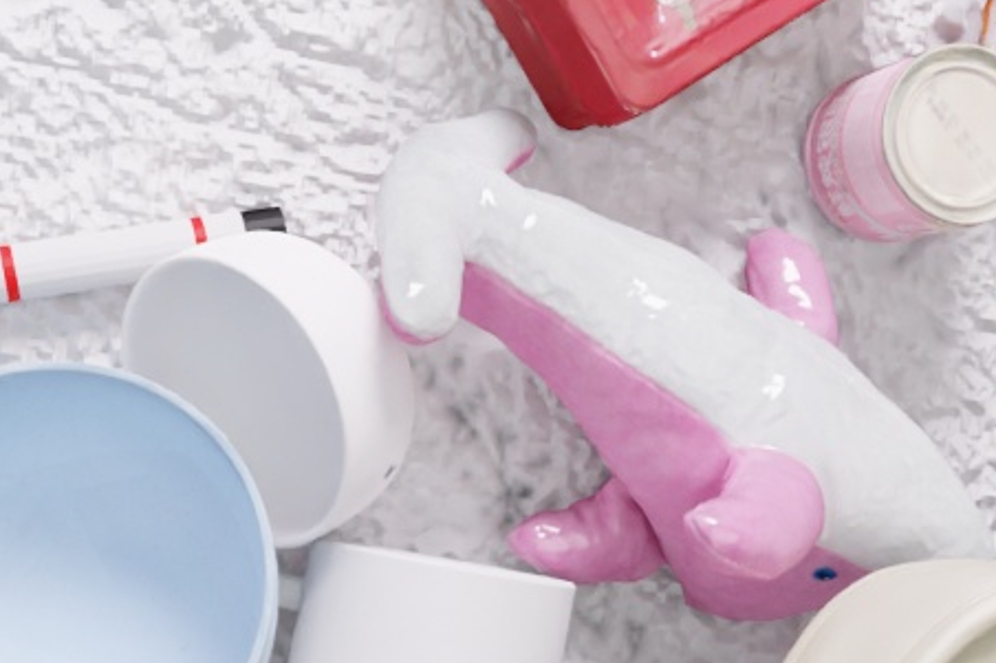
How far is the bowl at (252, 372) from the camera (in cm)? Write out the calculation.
Endpoints: (166, 258), (374, 502)
Real size ~ 10.7 cm
Apparent size = sqrt((374 - 166)**2 + (502 - 258)**2) = 321 px
Focal length ~ 2020 px
Depth = focal length * real size / apparent size = 2020 * 10.7 / 321 = 67.3 cm
